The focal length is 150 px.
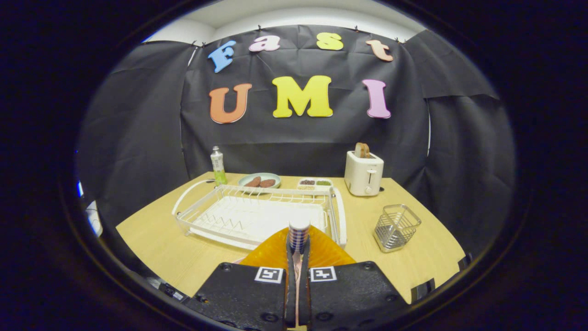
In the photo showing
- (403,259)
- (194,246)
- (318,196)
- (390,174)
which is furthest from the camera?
(390,174)

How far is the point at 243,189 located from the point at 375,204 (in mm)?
478

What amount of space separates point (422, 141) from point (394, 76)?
0.54 metres

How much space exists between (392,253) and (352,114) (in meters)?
0.79

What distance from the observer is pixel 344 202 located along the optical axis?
50.6 centimetres

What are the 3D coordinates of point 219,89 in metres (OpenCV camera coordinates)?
(-0.513, -0.602, 0.724)

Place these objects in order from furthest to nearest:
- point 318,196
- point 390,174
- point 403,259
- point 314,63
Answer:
1. point 390,174
2. point 314,63
3. point 318,196
4. point 403,259

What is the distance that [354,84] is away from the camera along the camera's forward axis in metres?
0.70

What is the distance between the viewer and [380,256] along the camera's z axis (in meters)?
0.23

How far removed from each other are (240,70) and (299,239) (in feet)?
3.50

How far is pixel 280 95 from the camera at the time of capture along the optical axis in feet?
2.46

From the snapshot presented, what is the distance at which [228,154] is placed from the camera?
2.787ft

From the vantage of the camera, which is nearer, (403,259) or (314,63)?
(403,259)

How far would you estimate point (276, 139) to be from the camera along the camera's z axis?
81.7 cm

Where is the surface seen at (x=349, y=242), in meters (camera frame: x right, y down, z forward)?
(0.120, 0.196, 0.293)

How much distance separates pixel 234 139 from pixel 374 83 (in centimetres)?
96.6

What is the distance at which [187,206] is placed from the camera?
1.350ft

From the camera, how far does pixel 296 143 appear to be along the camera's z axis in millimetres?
818

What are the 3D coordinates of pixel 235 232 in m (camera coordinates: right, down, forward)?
(-0.157, 0.181, 0.314)

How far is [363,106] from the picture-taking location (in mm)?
737

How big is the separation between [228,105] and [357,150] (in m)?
0.80

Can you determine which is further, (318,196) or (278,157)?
(278,157)

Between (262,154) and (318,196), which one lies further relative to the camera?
(262,154)
